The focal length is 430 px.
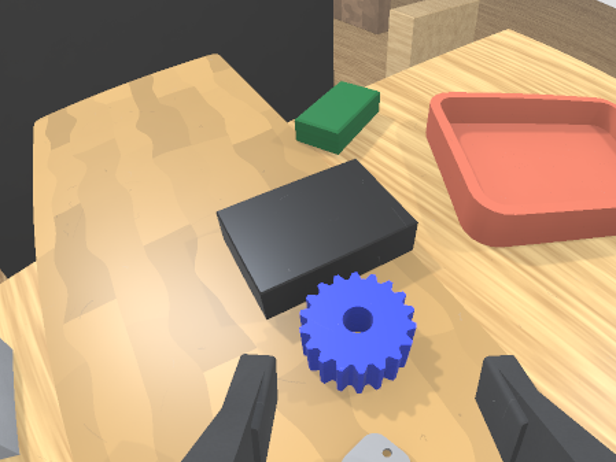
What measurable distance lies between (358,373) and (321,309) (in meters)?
0.034

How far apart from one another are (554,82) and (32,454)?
49.3 cm

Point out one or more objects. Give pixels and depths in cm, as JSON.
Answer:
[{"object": "tray", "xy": [549, 167], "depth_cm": 26.9}, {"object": "gear", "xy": [357, 317], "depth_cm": 19.0}, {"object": "box", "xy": [314, 233], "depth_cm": 21.2}]

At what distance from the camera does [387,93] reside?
344 millimetres

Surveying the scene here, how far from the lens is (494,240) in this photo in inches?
8.87

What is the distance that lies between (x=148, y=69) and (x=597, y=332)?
0.601 metres

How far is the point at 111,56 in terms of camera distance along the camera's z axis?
1.674ft

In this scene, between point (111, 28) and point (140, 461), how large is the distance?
0.521 metres

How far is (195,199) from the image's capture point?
268mm

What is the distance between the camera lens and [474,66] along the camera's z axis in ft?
1.243

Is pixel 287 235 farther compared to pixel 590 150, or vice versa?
pixel 590 150

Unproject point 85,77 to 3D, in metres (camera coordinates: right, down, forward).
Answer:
(-0.300, -0.201, 0.502)

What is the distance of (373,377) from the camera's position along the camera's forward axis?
0.173 meters

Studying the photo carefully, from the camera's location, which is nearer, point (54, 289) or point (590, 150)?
point (54, 289)

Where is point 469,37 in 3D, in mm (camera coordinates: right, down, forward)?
(804, -973, 1918)

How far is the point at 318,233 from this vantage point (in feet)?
0.695

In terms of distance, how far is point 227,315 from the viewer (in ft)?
0.689

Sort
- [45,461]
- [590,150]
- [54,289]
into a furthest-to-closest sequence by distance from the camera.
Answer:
[590,150]
[54,289]
[45,461]
